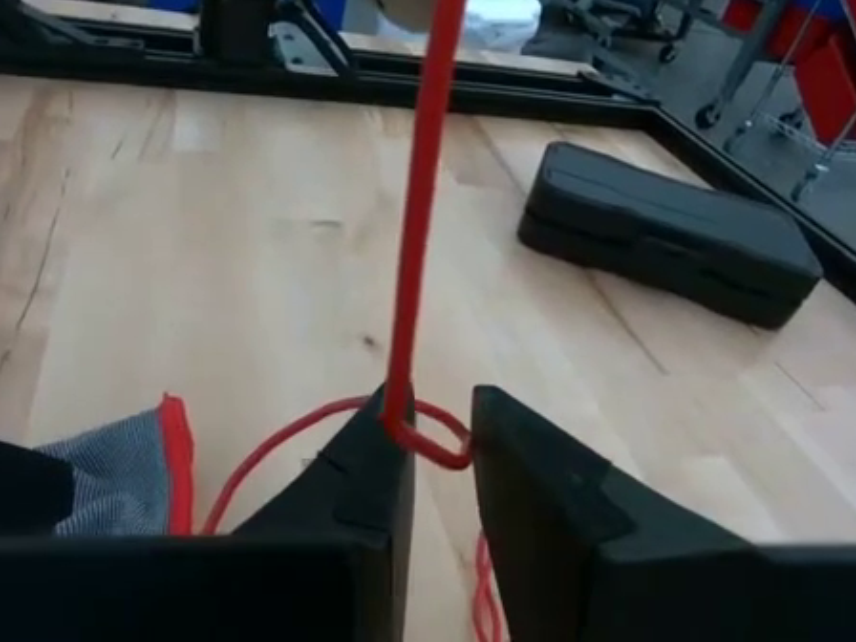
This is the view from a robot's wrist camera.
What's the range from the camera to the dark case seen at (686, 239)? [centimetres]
Depth: 33 centimetres.
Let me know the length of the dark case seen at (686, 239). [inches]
6 inches end to end.
